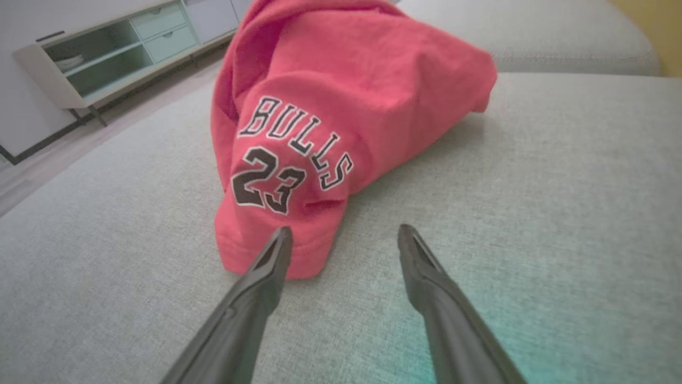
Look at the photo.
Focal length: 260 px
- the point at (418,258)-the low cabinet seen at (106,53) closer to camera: the point at (418,258)
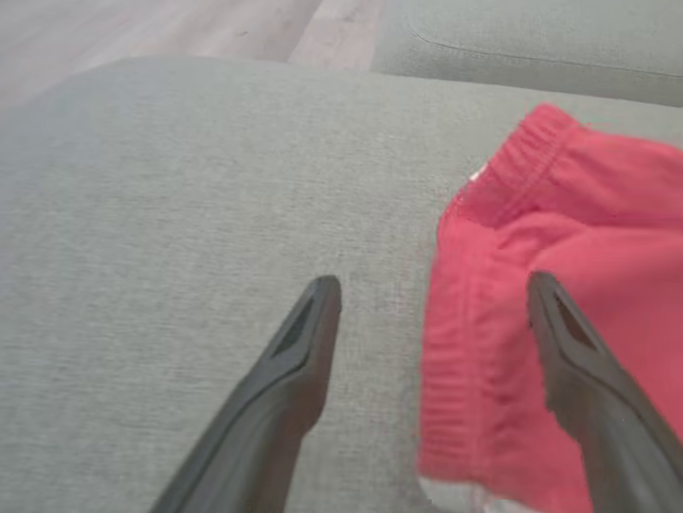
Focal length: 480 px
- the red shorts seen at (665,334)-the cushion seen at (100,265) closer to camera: the red shorts
